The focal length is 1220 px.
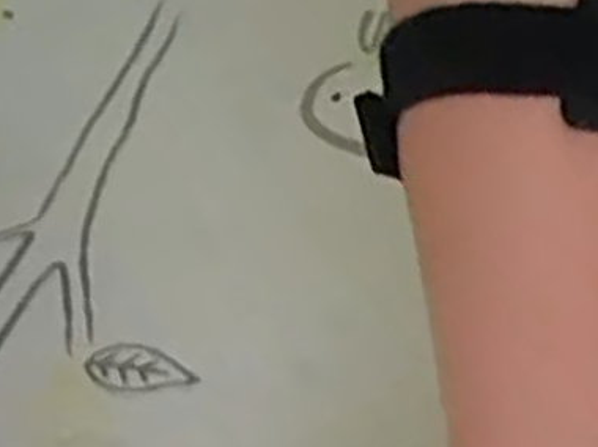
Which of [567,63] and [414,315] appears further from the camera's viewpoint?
[414,315]

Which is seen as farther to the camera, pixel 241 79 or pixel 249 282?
pixel 241 79

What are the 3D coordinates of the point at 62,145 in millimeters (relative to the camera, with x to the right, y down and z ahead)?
(-141, -46, 728)

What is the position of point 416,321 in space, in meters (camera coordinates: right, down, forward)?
(0.053, 0.045, 0.554)

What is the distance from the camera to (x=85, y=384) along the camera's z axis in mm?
545

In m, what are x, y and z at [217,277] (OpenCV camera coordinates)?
(-0.039, 0.026, 0.590)

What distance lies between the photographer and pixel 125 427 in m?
0.526

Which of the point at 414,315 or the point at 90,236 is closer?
the point at 414,315

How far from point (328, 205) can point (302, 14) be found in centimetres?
18.4

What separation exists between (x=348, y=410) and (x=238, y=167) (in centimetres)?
18.1

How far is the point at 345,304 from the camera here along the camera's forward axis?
57.2 cm

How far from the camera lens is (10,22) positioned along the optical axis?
0.786 meters

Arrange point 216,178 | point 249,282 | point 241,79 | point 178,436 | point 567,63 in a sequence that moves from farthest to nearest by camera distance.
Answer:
1. point 241,79
2. point 216,178
3. point 249,282
4. point 178,436
5. point 567,63

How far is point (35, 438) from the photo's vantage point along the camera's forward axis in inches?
20.51

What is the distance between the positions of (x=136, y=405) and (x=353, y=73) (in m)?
0.270

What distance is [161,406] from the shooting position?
1.750 feet

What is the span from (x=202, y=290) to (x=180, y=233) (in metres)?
0.045

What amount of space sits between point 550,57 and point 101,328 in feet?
1.088

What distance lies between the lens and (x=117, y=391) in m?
0.542

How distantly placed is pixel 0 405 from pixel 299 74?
0.286 meters

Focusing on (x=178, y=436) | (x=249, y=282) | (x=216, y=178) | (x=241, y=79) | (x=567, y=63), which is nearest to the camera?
(x=567, y=63)

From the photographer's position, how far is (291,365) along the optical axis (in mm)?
545

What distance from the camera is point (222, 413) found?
52.5 centimetres
